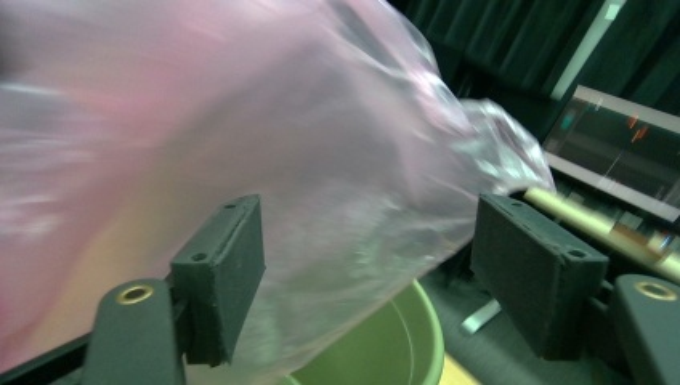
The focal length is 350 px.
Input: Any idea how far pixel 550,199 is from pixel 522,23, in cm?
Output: The distance is about 181 cm.
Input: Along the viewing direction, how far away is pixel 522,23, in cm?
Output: Looks like 258 cm.
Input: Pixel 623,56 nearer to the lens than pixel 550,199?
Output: no
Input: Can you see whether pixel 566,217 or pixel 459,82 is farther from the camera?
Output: Pixel 459,82, I'd say.
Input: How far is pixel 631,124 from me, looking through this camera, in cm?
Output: It's roughly 154 cm from the lens.
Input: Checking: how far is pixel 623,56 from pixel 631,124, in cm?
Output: Around 67 cm.
